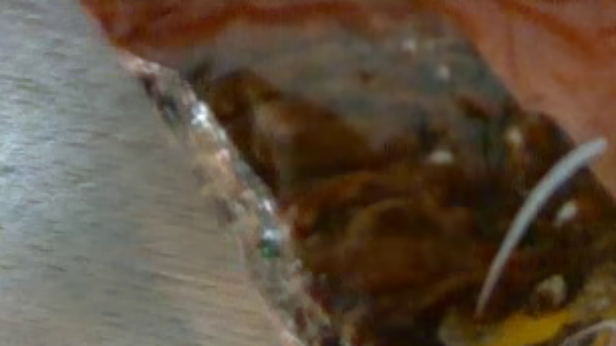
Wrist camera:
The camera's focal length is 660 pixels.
What depth does the camera see the surface at x=188, y=184 at, in cm? Reply in plain English. In camera coordinates, the surface at x=188, y=184 has a depth of 9.1 centimeters.
What depth does the camera see the surface at x=200, y=220 at, in cm? Reply in plain English. In camera coordinates, the surface at x=200, y=220 has a depth of 9.3 centimeters.
What depth does the camera see the surface at x=574, y=290 at, in cm? Reply in plain English. In camera coordinates, the surface at x=574, y=290 has a depth of 5.8 centimeters.
What depth does the camera see the surface at x=123, y=288 at, in cm? Reply in plain English. In camera coordinates, the surface at x=123, y=288 has a depth of 10.5 centimeters.
What depth does the camera see the surface at x=190, y=308 at, in cm? Reply in plain English. In camera coordinates, the surface at x=190, y=308 has a depth of 10.2 centimeters.
